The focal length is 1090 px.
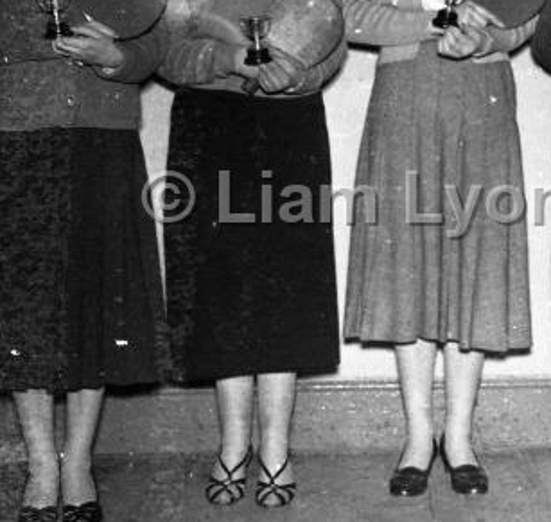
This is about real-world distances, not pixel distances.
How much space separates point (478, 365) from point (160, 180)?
4.77ft

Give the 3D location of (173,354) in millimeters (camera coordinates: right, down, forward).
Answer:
(-332, 304, 3627)

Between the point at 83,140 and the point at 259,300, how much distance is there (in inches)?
29.7

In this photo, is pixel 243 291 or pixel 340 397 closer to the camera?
pixel 243 291

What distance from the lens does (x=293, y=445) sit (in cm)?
428

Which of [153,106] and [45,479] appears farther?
[153,106]

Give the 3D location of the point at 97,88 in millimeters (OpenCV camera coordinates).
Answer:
(-559, -545, 3472)

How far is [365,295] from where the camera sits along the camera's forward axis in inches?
142

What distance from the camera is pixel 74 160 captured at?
11.3ft

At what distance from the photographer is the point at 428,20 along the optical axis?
3427 millimetres

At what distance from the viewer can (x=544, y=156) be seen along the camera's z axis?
421cm

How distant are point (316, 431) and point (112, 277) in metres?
1.18

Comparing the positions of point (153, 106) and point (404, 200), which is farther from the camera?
point (153, 106)

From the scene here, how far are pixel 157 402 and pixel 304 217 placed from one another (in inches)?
45.2

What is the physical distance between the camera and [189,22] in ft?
11.7

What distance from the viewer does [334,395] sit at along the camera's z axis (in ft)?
14.0

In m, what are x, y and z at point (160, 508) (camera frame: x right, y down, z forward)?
(-0.37, 0.81, 3.67)

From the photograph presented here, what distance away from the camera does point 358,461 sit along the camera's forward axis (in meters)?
4.11

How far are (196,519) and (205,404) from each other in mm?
790

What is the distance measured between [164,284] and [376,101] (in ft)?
3.46

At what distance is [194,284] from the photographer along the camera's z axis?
3.59 meters
